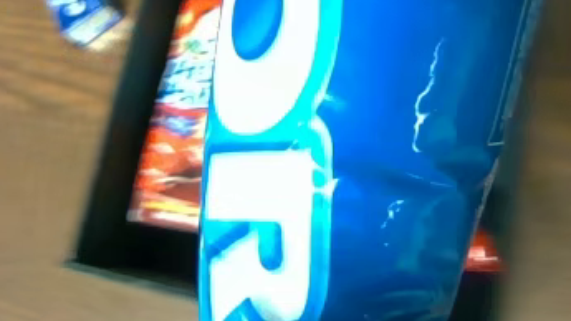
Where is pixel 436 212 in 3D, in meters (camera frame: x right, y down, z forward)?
(0.018, 0.006, 0.062)

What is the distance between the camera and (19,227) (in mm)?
373

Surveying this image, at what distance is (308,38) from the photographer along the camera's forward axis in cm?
6.1

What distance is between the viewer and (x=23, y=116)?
393 mm

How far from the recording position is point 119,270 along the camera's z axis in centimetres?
26.9

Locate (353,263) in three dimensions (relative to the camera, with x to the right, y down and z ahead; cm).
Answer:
(0.8, 1.2, 6.1)

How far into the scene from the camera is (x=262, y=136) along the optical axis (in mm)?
65

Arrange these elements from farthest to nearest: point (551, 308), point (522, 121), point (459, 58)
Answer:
point (522, 121), point (551, 308), point (459, 58)

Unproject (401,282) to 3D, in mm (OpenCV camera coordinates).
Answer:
(14, 14, 63)

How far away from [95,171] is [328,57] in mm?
227

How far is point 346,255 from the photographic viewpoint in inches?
2.41

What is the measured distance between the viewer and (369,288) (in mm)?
62

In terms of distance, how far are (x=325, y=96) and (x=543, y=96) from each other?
0.829ft

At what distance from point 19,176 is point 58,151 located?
0.035 meters

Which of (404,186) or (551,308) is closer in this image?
(404,186)

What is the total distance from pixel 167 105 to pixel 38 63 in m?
0.169

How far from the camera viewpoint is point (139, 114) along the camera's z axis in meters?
0.284

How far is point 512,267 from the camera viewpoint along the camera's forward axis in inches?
10.38

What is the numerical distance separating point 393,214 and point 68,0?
36.7cm

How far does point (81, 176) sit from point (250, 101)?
32.5cm

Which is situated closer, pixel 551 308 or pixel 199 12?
pixel 551 308

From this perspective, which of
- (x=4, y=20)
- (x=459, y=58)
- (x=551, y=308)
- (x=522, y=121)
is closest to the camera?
(x=459, y=58)

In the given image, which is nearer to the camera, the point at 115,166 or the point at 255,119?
the point at 255,119
